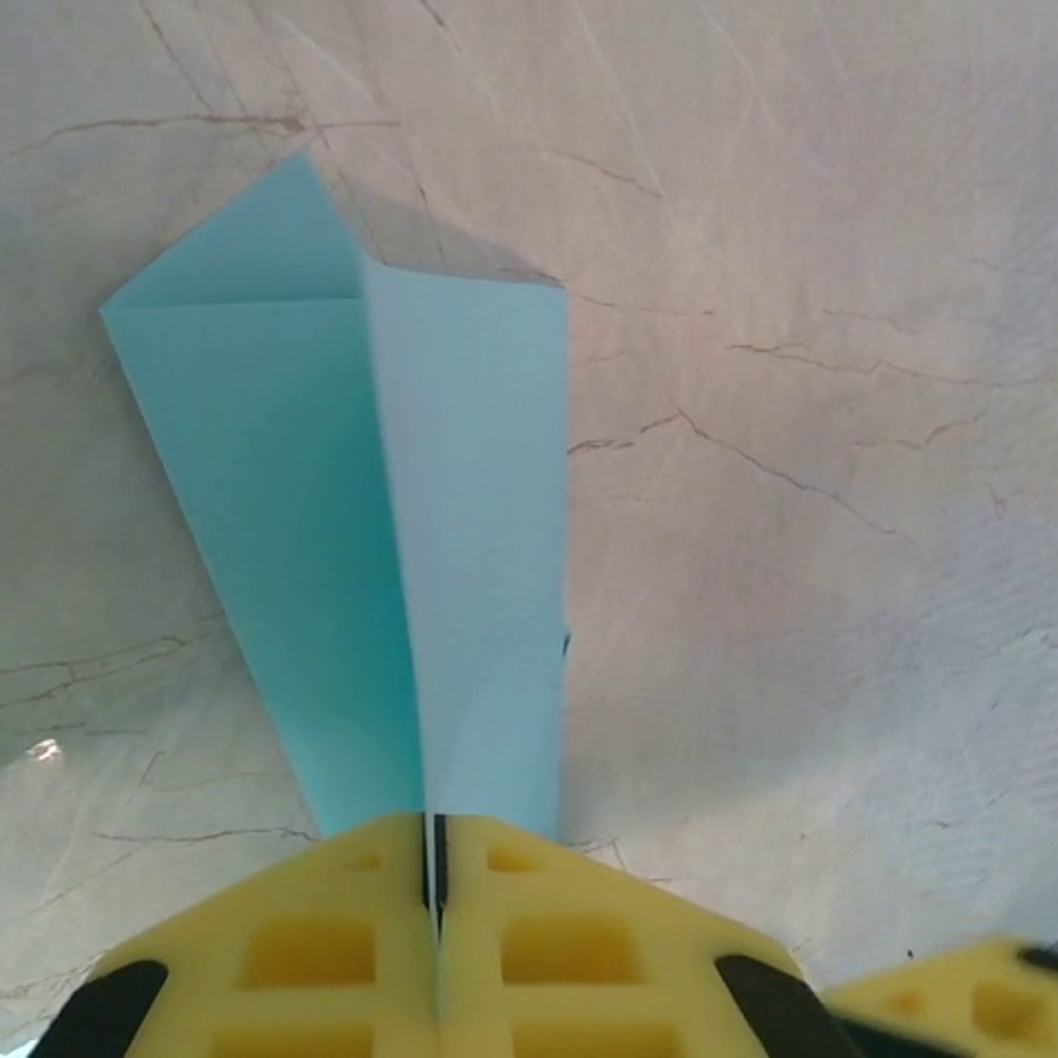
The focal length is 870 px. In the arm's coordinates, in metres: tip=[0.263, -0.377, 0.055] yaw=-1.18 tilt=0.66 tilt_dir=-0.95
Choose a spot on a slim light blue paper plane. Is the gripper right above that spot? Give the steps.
Slim light blue paper plane: at (357, 415)
Where the gripper would land: (281, 727)
Offset right in the picture ≈ 0.013 m
Offset up in the picture ≈ 0.042 m
Picture right, in the arm's axes = (cos(yaw), sin(yaw)) = (cos(-1.18), sin(-1.18)) = (0.381, -0.925)
Picture up, in the arm's axes = (-sin(yaw), cos(yaw)) = (0.925, 0.381)
Move = offset right × picture right + offset up × picture up = 0.013 × (0.381, -0.925) + 0.042 × (0.925, 0.381) = (0.044, 0.004) m
Target = tip + move = (0.263, -0.377) + (0.044, 0.004) = (0.307, -0.373) m
Length of the move = √(0.044² + 0.004²) = 0.044 m
Lined up (within 0.02 m)? 0.044 ≥ 0.02, so no
